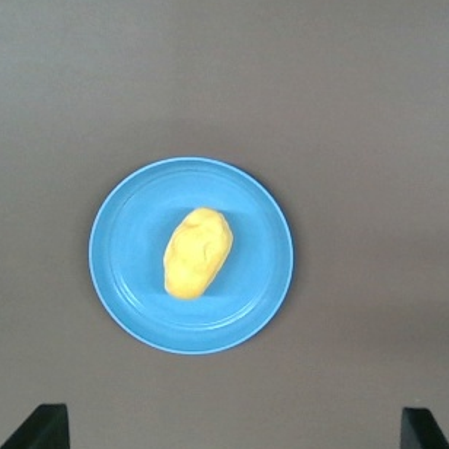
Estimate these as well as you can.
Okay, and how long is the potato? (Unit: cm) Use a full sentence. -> The physical length of the potato comes to roughly 9 centimeters.
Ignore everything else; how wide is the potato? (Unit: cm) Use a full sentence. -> The breadth of the potato is about 5 centimeters.
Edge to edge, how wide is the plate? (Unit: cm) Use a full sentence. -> In reality, the plate is 20 centimeters wide.
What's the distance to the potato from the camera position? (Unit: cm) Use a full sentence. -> The distance between the lens and the potato is 51 centimeters.
